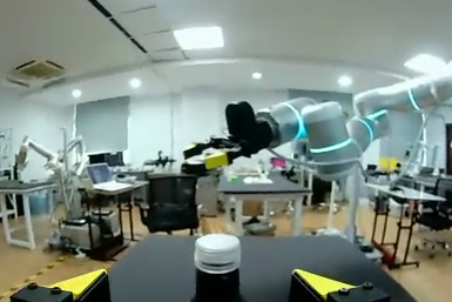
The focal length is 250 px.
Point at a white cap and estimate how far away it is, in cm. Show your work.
Location: (216, 252)
Endpoints: (195, 253), (240, 253)
Apparent size = 240 - 195 = 45 px
Actual size ≈ 3.7 cm
Distance = focal length * actual size / apparent size = 250 * 3.7 / 45 = 20.6 cm
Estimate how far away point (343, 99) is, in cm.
347.8
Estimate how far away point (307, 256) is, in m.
0.60
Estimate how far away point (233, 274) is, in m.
0.19
